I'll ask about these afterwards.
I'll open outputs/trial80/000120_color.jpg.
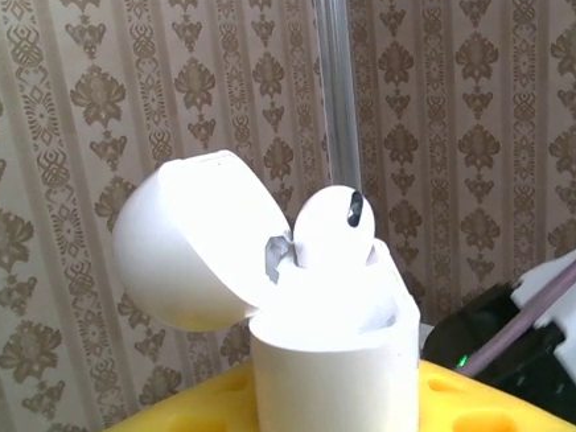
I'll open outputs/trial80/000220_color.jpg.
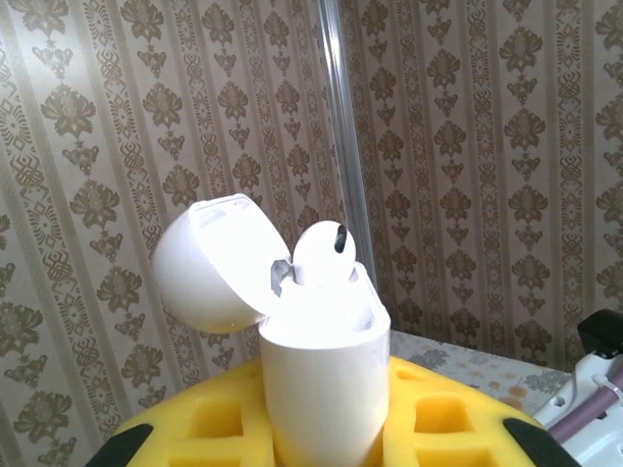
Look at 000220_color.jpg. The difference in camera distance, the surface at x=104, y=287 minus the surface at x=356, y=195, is -36.2 cm.
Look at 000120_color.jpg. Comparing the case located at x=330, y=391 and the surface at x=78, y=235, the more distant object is the surface at x=78, y=235.
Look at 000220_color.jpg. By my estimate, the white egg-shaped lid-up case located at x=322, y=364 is 5.7 cm from the camera.
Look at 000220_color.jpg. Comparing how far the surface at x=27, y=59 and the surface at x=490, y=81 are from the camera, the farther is the surface at x=490, y=81.
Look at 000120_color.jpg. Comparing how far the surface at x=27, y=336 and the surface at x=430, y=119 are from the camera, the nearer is the surface at x=27, y=336.
